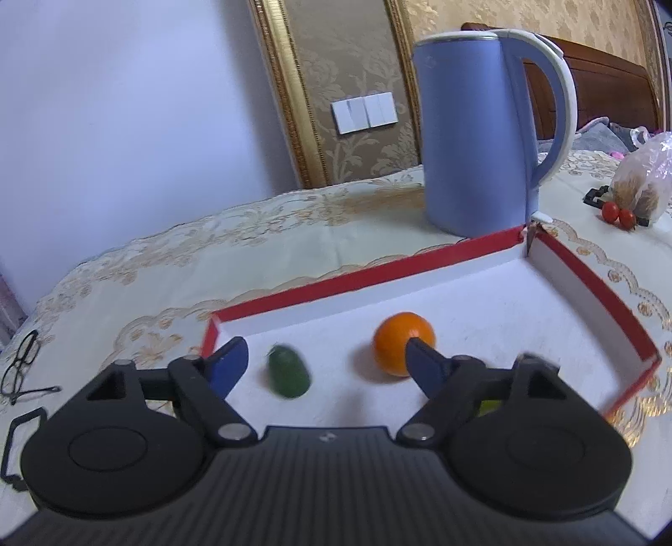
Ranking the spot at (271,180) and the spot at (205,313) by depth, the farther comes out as the spot at (271,180).
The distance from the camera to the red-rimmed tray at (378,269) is 0.265 meters.
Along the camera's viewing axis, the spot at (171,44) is 0.620 meters out.
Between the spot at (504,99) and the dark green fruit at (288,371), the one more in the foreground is the dark green fruit at (288,371).
